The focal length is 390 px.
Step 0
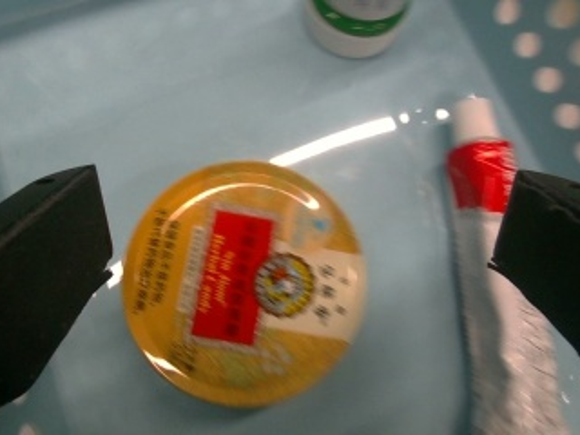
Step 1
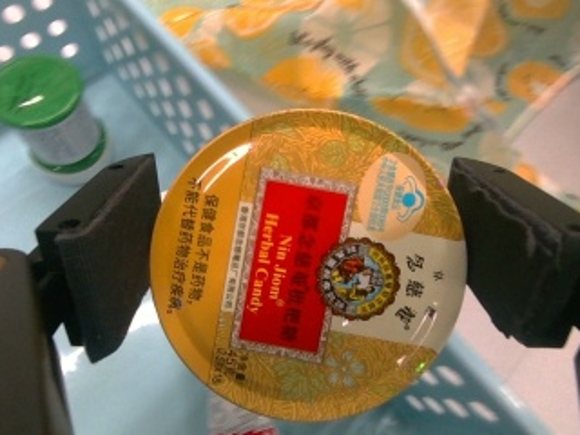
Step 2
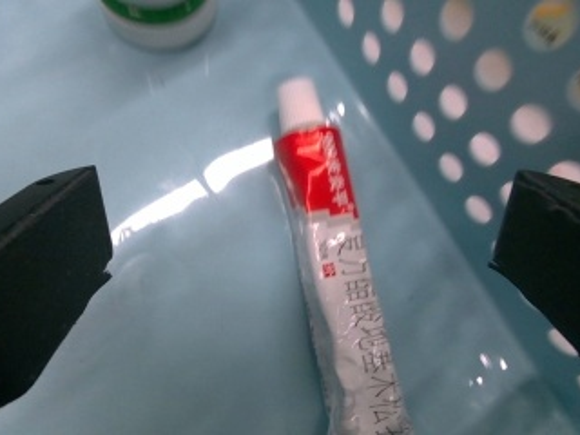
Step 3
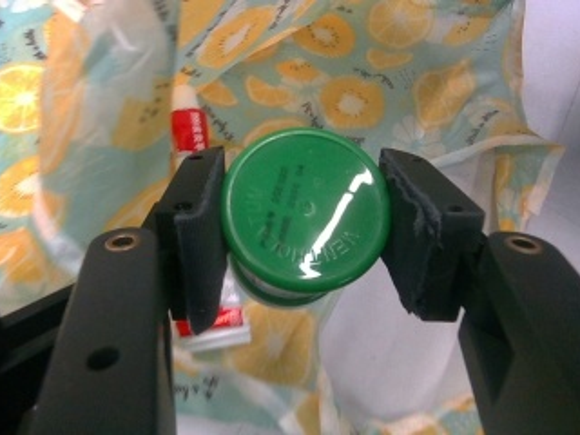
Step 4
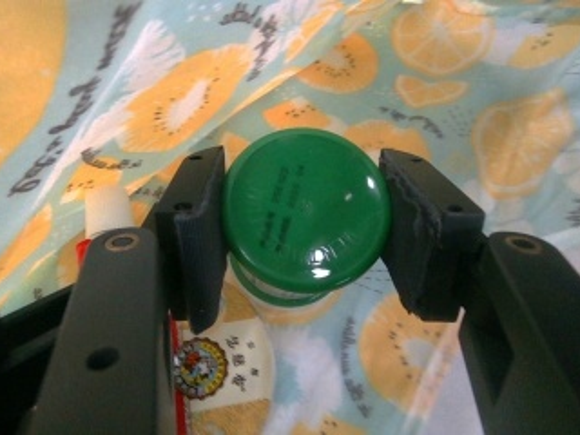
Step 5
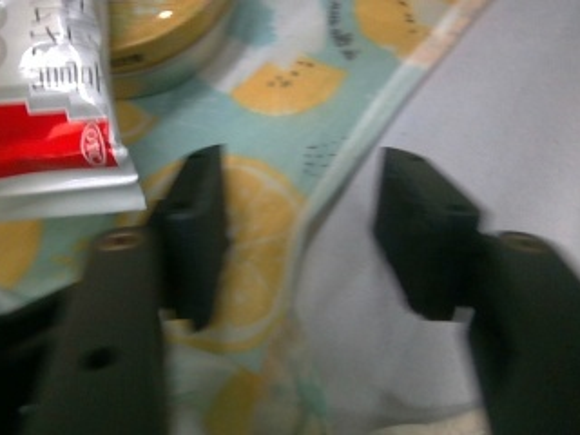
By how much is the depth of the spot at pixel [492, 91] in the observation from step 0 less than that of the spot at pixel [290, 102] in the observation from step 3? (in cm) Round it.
10 cm
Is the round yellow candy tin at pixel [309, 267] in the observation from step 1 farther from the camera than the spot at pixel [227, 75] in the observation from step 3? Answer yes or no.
no
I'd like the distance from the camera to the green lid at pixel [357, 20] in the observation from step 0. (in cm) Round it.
approx. 14 cm
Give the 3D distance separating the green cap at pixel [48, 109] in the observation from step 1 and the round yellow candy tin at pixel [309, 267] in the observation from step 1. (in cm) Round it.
approx. 14 cm
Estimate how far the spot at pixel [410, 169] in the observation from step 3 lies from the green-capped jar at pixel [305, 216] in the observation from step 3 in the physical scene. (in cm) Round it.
approx. 3 cm
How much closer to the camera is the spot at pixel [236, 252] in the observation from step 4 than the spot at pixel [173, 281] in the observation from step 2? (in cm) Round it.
3 cm
